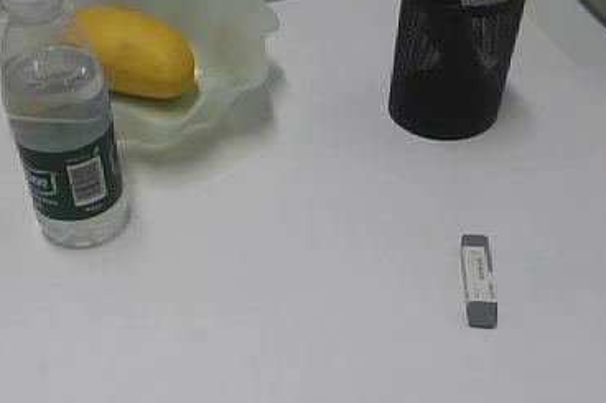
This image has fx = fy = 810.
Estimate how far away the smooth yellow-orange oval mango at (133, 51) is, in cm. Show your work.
Physical size: about 5.9 cm
Endpoints: (126, 93), (141, 14)
Size in the image = sqrt((141 - 126)^2 + (93 - 14)^2) = 80 px
Distance = focal length * physical size / size in the image = 810 * 5.9 / 80 = 59.7 cm
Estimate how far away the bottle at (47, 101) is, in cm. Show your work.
Physical size: about 5.5 cm
Endpoints: (7, 111), (106, 87)
Size in the image = sqrt((106 - 7)^2 + (111 - 87)^2) = 102 px
Distance = focal length * physical size / size in the image = 810 * 5.5 / 102 = 43.7 cm
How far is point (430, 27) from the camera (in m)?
0.52
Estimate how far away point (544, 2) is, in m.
0.69
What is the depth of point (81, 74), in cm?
42.7
